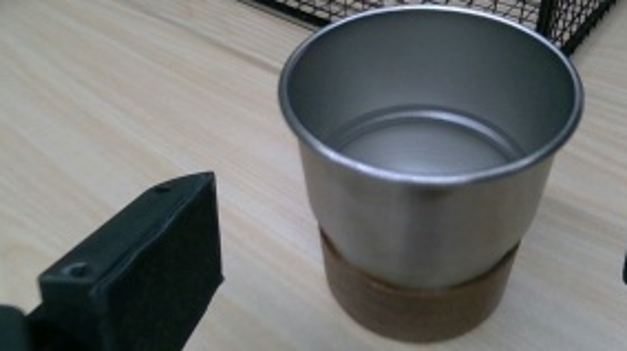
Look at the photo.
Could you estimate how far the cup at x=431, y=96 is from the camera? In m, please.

0.176

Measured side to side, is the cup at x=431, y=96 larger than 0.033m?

Yep.

